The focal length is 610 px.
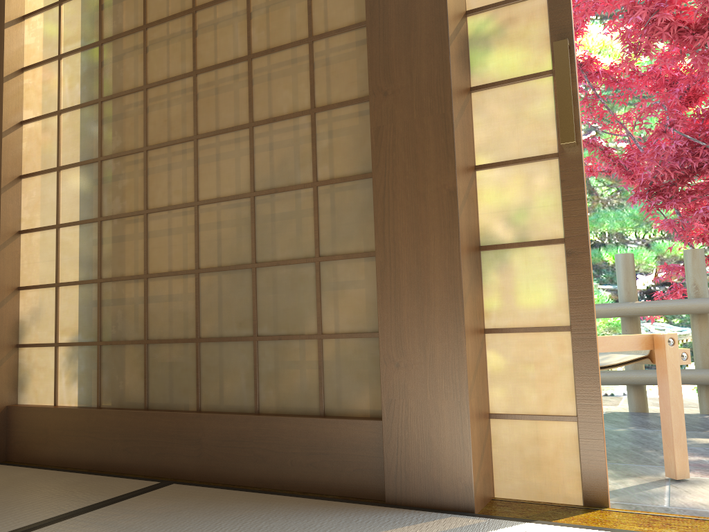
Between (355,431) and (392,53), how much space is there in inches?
44.6

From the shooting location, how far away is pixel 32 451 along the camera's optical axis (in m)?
2.51

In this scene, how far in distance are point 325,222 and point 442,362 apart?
0.62 metres

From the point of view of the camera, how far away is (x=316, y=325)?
1991 millimetres

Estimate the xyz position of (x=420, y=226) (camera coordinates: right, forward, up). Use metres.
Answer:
(0.19, 1.75, 0.11)

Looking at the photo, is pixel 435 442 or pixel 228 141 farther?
pixel 228 141

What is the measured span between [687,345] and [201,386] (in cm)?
648

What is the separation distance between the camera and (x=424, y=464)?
1.69m

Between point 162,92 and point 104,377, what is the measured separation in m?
1.14

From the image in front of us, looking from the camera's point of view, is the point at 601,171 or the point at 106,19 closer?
the point at 106,19

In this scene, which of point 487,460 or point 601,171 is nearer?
point 487,460

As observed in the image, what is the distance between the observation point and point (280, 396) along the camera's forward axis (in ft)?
6.67

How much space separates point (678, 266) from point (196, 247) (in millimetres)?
4170

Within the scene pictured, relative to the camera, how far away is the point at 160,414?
221cm

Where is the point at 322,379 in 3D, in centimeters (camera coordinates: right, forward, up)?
(-10, 196, -36)

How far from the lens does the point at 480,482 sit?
168 centimetres

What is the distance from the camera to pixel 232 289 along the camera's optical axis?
216 cm

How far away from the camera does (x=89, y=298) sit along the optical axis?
98.0 inches

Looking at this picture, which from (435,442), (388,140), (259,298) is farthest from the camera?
(259,298)

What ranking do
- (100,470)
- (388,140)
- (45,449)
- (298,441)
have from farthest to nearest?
(45,449)
(100,470)
(298,441)
(388,140)

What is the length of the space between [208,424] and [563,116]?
59.2 inches

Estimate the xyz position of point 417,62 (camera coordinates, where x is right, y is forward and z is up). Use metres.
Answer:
(0.18, 1.79, 0.59)

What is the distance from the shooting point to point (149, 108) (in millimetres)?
2413
